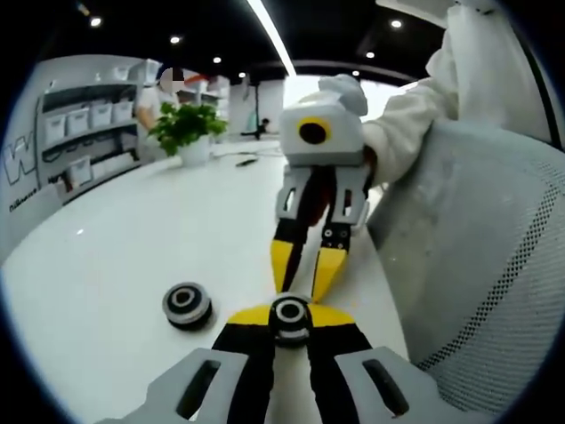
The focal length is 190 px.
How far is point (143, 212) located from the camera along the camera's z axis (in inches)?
12.63

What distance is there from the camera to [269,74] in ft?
13.95

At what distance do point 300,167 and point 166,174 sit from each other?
66.0cm

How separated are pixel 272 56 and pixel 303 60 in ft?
2.50

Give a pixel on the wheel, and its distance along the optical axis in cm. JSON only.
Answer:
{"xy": [290, 316], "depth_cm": 11.6}

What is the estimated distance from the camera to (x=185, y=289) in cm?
13.1

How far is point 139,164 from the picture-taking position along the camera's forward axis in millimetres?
1898

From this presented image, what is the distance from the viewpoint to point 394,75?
3268 mm

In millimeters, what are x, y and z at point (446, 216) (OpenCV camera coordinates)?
(176, 3, 147)

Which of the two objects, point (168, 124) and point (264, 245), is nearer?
point (264, 245)

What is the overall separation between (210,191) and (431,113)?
0.45m

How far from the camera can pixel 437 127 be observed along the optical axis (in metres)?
0.17

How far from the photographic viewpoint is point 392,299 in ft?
0.46

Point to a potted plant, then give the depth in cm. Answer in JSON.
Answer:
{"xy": [183, 133], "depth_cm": 64.7}

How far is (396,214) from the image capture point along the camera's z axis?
0.23 metres

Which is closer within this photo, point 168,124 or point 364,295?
point 364,295

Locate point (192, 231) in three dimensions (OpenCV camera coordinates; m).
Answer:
(-0.131, 0.028, 0.253)

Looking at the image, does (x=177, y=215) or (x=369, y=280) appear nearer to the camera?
(x=369, y=280)

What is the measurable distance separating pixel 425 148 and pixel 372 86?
5688 millimetres
